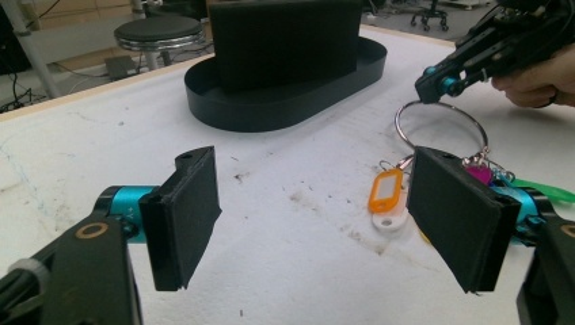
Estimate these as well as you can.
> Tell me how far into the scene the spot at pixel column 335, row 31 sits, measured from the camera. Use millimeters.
About 371 mm.
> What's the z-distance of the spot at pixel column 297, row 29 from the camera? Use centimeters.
About 35.1 cm from the camera.
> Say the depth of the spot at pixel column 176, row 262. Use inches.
Roughly 3.0 in.
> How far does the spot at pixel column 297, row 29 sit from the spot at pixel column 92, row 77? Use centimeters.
My estimate is 213.5 cm.
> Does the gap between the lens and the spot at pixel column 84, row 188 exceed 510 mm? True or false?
false
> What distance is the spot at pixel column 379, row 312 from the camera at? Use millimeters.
About 154 mm from the camera.
